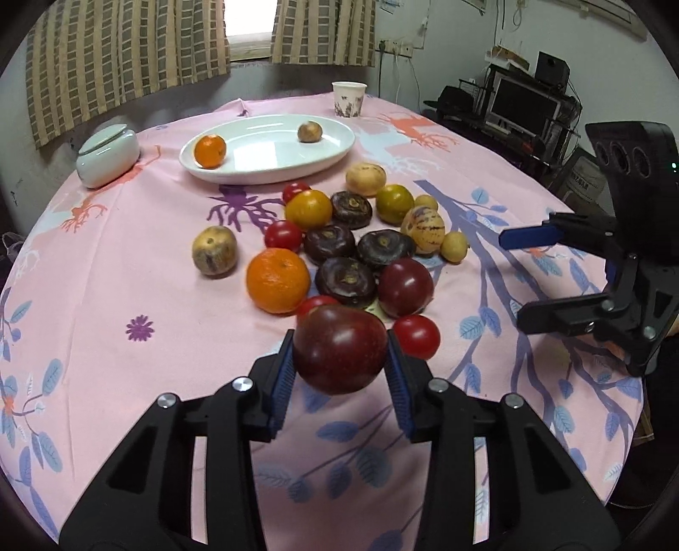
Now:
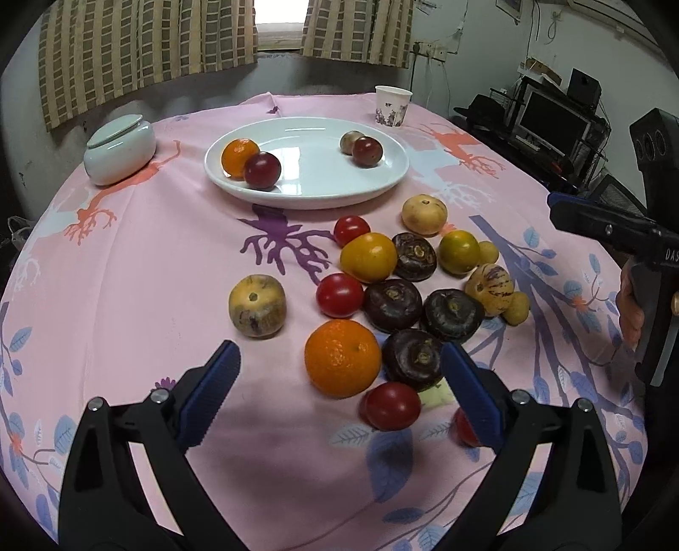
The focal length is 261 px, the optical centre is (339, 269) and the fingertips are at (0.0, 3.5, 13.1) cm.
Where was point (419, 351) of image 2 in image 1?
[346, 273]
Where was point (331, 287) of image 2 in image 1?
[274, 230]
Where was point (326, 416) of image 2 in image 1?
[266, 333]
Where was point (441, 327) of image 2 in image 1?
[371, 257]
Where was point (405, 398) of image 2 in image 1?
[326, 304]
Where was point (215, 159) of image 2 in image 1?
[188, 153]
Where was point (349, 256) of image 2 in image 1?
[290, 210]
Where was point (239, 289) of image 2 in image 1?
[200, 237]
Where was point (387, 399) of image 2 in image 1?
[313, 306]
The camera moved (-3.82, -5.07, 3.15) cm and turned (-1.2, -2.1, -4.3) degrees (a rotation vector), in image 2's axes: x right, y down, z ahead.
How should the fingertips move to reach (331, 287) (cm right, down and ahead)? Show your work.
In image 1: (274, 230)
Lens distortion: small
Corrected for the turn = (274, 230) rotated by (1.2, 2.1, 4.3) degrees = (287, 220)
Shift in y = 220 - 287 = -67 px
Pixels from centre = 220 - 269 = -49 px
Depth = (focal length × move down - pixels from centre × move ahead) / shift = (261 × (-5.07) - (-49) × 3.15) / (-67) = (-1323.27 - (-154.35)) / (-67) = -1168.92 / (-67) = 17.4 cm
Right of the camera = (x - centre x) × depth / focal length = (331 - 339) × 17.4 / 261 = -0.5 cm
Down from the camera = (y - centre y) × depth / focal length = (287 - 269) × 17.4 / 261 = 1.2 cm
From the fingertips = (right, down, depth) - fingertips = (-0.5, 1.2, 17.4) - (0.0, 3.5, 13.1) = (-0.5, -2.3, 4.3) cm
Between the fingers? no
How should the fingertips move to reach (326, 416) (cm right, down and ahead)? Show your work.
In image 1: (266, 333)
Lens distortion: too large to triangulate
Depth by eye ≈ 13.5 cm
Right of the camera ≈ -0.8 cm
Down from the camera ≈ 8.6 cm
From the fingertips = (right, down, depth) - fingertips = (-0.8, 8.6, 13.5) - (0.0, 3.5, 13.1) = (-0.8, 5.1, 0.4) cm
Between the fingers? no
